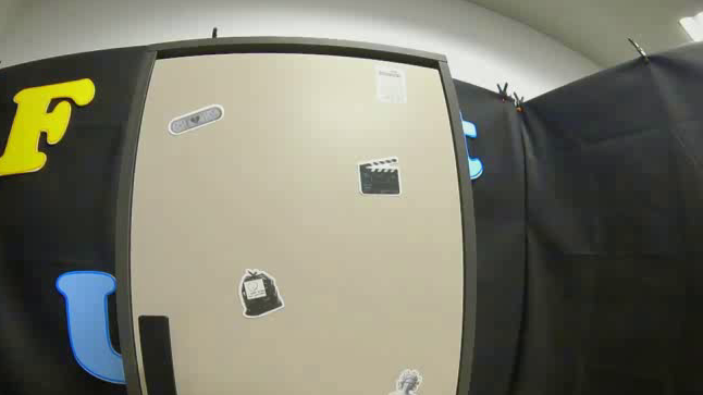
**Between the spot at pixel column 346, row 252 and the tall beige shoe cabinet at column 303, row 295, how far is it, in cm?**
approx 6.2cm

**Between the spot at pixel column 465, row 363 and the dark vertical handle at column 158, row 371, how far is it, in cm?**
approx 32.0cm

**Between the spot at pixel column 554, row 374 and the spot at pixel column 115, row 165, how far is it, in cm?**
approx 124.3cm

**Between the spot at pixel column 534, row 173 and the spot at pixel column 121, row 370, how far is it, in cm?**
approx 118.2cm

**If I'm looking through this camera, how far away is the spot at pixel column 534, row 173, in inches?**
Looks like 35.8in.

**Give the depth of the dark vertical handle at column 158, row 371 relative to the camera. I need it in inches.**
10.3in, roughly.

